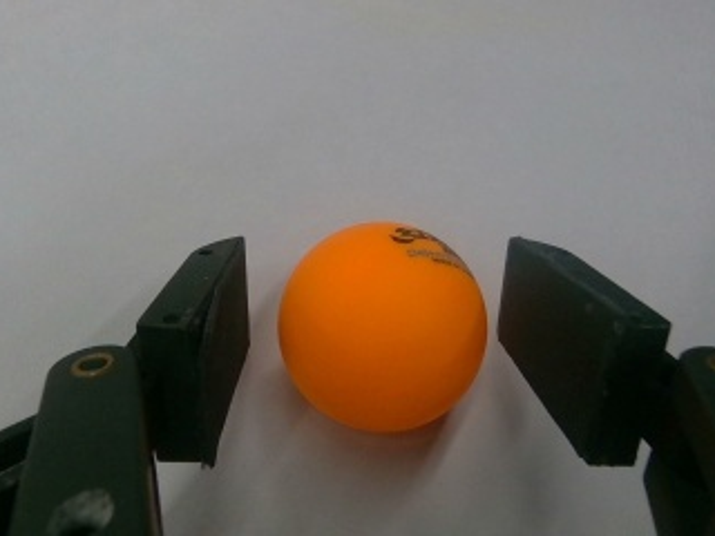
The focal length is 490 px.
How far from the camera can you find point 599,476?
0.105m

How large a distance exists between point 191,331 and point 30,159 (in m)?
0.108

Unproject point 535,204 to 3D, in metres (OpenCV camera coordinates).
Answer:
(0.052, -0.019, 0.145)

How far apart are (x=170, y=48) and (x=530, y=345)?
0.155 m

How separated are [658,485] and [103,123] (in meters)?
0.159

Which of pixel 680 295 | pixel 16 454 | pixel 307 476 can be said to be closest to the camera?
pixel 16 454

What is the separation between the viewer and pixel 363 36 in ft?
0.595

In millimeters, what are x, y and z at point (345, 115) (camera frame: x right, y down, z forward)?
(-4, -50, 157)

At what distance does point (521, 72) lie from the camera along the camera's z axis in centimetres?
17.9

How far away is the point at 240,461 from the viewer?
97 millimetres

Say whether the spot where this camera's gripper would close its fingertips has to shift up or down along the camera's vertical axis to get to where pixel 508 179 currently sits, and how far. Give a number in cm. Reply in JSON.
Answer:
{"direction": "up", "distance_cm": 2.9}

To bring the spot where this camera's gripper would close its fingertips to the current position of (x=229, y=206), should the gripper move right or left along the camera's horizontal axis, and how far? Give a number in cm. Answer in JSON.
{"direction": "left", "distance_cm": 3.8}

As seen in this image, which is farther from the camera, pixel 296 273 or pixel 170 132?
pixel 170 132

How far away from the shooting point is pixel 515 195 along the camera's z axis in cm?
14.6

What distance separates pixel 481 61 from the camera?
0.180 m

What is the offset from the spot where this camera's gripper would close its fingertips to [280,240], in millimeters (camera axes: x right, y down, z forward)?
(-23, -9, 16)

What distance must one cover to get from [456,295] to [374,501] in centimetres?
4.6

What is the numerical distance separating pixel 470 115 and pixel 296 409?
113 millimetres

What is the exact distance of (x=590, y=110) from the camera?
0.171 m

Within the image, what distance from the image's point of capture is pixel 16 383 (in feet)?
0.328

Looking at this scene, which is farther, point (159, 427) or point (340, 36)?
point (340, 36)

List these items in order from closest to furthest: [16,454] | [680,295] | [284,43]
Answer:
[16,454] → [680,295] → [284,43]

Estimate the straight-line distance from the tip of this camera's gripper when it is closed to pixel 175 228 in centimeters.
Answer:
5.5

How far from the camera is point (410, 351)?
0.081 m

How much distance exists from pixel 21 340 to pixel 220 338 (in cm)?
6.3

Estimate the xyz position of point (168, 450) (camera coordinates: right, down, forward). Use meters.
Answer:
(-0.027, 0.026, 0.068)
